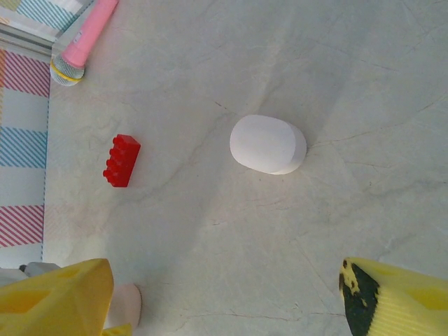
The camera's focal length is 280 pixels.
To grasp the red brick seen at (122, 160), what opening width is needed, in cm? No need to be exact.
3 cm
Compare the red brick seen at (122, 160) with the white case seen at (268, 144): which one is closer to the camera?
The white case
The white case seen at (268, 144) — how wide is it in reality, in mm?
40 mm
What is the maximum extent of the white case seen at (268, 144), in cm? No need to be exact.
6 cm
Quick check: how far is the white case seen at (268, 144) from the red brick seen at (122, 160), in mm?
222 mm
